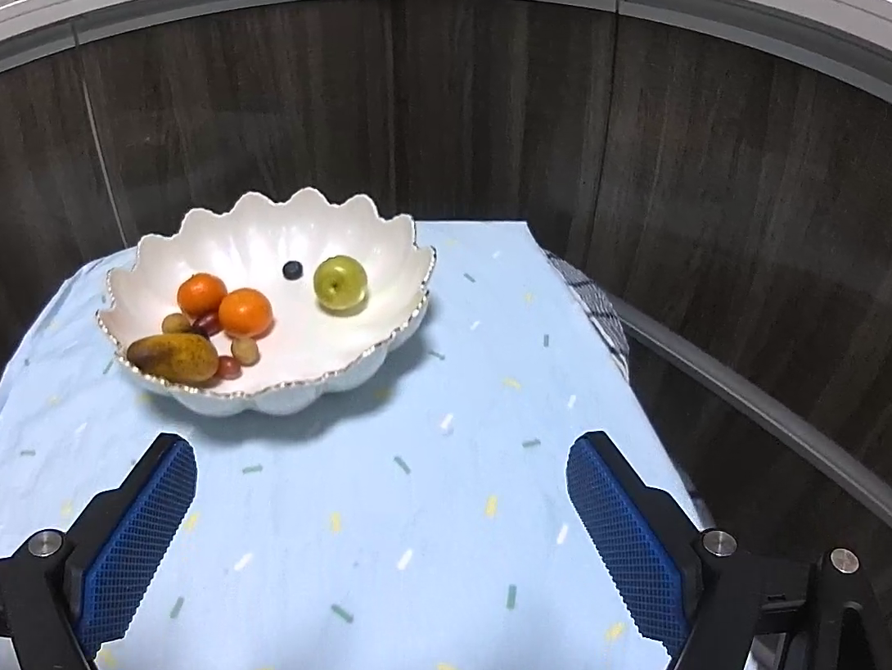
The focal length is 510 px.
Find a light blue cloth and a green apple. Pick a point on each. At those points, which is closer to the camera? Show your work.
Light blue cloth: at (479, 642), depth ~ 21.8 cm
Green apple: at (339, 280), depth ~ 42.8 cm
Depths: 21.8 < 42.8
Closer: light blue cloth
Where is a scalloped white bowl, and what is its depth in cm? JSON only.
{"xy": [312, 354], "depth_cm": 41.0}
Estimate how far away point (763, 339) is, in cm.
38.0
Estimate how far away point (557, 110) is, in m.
0.504
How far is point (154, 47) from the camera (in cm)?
51.9
